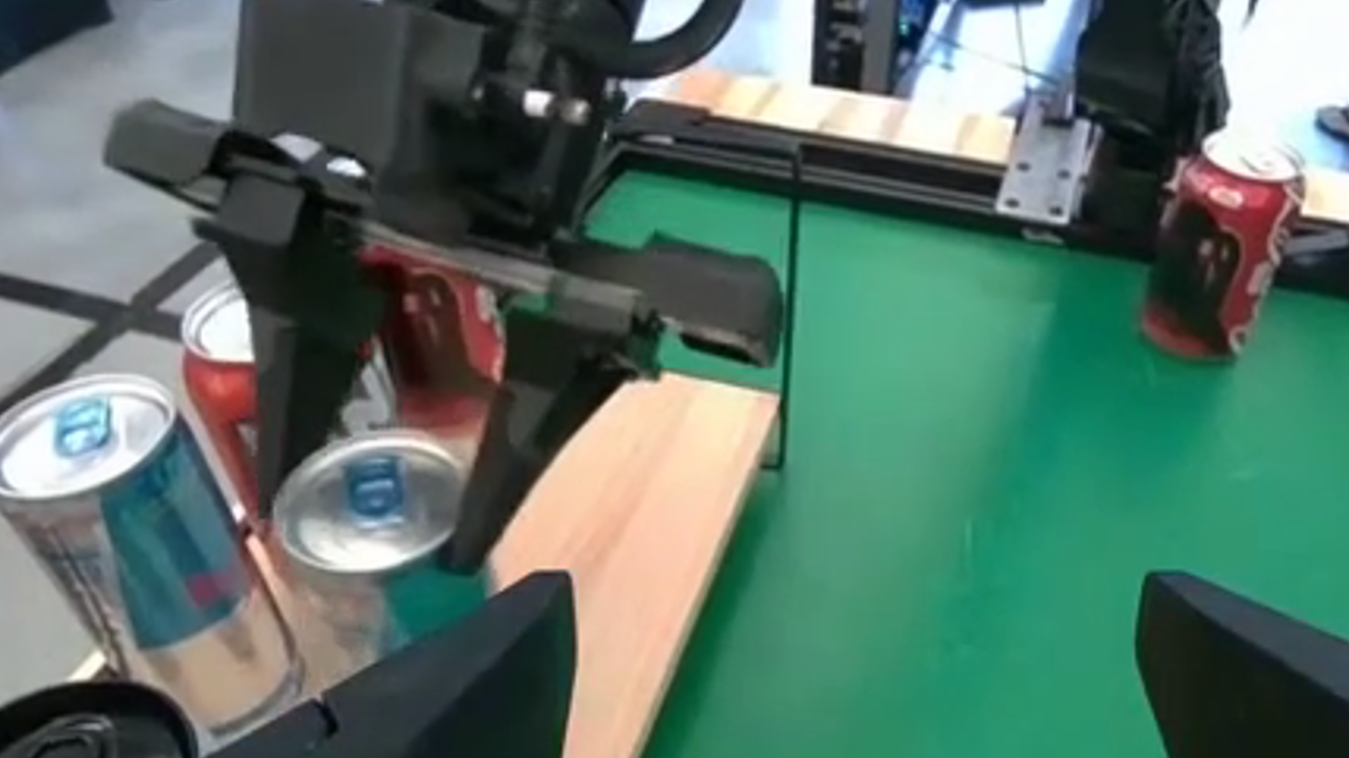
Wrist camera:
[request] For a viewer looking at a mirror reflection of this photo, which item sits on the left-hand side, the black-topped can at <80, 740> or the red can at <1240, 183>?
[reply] The red can.
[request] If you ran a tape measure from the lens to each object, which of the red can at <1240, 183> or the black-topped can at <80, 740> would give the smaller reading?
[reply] The black-topped can.
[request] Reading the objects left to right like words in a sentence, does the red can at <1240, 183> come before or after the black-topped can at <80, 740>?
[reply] After.
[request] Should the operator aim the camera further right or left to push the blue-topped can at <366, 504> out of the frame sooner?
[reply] Right.
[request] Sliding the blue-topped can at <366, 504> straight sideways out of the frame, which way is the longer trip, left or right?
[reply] Right.
